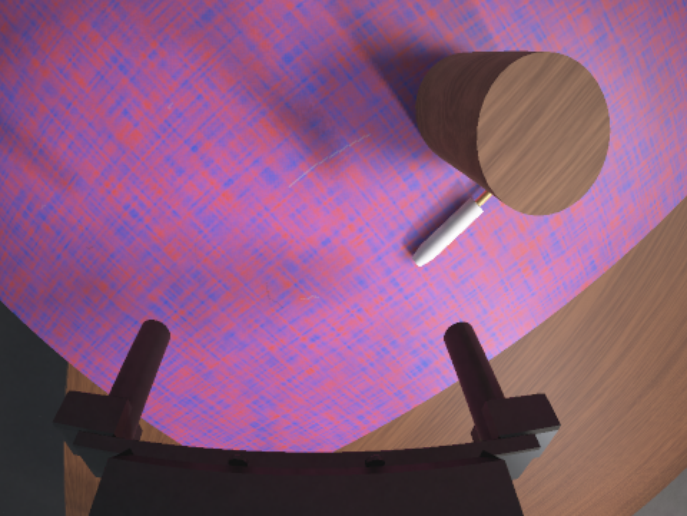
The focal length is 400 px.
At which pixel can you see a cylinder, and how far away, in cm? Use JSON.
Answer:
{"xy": [517, 125], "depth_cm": 10.6}

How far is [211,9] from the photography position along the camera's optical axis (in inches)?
5.26

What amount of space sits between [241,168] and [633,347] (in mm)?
306

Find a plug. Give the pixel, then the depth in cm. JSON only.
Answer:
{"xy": [450, 230], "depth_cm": 18.1}

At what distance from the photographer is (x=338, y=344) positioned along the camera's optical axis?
0.21m

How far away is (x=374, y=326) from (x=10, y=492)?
263.4 cm

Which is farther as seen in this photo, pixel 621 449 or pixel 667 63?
pixel 621 449

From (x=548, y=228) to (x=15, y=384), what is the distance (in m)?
1.67

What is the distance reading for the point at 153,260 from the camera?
18.0cm

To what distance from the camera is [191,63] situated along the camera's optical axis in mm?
143

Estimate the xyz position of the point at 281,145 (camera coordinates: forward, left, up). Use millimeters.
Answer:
(163, 26, 47)

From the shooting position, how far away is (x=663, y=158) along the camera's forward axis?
0.605 feet

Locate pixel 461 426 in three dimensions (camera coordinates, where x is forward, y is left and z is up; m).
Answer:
(0.262, -0.086, -0.119)

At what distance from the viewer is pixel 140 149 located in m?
0.16

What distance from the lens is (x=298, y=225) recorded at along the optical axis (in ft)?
0.59

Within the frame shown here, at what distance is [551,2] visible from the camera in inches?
5.64

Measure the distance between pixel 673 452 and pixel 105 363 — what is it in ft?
2.19
